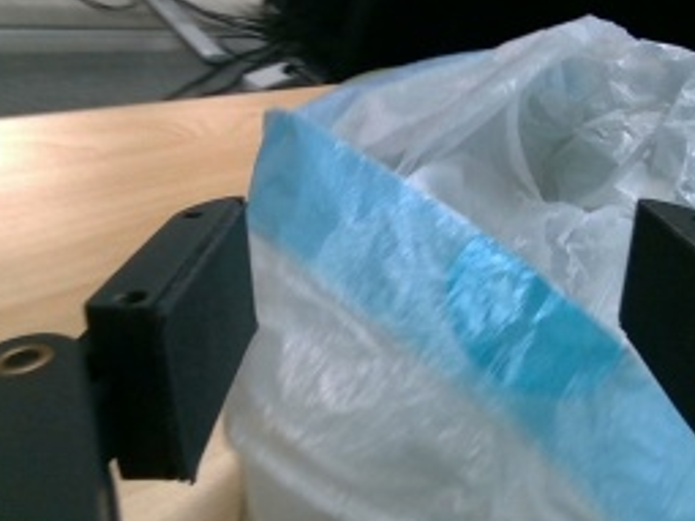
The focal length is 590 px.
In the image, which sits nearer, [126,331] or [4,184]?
[126,331]

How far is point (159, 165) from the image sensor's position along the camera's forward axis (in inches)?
17.90

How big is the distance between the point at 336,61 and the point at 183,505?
1645 mm

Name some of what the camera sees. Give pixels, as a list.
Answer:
- blue band [511,325]

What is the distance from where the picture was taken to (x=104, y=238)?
0.386 m

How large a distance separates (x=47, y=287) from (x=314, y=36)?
172.1 cm

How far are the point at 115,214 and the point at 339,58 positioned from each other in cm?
146.6

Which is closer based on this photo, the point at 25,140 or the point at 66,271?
the point at 66,271

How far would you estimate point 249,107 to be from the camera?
554 millimetres

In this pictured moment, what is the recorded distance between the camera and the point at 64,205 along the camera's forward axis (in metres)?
0.395

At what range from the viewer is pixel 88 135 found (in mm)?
452

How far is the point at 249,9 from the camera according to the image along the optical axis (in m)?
2.211

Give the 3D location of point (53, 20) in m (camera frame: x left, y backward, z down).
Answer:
(0.823, -1.729, -0.676)

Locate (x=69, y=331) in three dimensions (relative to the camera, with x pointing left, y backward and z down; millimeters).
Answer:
(148, -331, 38)

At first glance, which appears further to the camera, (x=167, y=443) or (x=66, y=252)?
(x=66, y=252)

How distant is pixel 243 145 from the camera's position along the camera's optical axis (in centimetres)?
50.8

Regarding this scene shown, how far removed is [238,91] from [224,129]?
4.409 feet

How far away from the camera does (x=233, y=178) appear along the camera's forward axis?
0.471m
